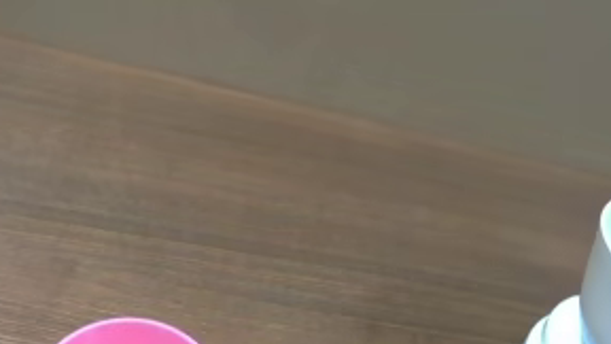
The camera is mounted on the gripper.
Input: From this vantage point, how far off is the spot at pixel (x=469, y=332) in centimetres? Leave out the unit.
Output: 41.0
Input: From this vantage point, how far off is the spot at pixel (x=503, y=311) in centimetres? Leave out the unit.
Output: 43.8
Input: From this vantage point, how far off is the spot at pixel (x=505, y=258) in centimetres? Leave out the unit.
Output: 49.3
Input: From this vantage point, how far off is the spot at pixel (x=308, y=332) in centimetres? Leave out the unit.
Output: 37.1
